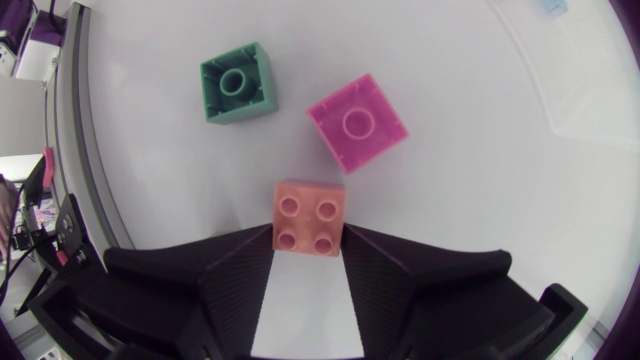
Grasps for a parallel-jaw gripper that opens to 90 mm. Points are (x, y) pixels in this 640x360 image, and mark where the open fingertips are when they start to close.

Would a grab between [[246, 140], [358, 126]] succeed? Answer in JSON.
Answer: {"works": false, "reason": "finger_hits_object"}

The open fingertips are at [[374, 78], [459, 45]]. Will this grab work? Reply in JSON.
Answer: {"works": false, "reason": "misses"}

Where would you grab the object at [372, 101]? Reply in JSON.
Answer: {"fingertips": [[307, 157], [400, 98]]}

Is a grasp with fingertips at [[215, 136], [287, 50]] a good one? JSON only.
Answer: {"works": true}

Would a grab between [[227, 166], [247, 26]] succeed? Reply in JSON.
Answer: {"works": true}

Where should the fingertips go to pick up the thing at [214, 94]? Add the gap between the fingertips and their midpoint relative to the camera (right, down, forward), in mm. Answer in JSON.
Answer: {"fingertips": [[198, 106], [301, 73]], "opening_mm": 60, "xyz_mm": [-34, -41, 110]}

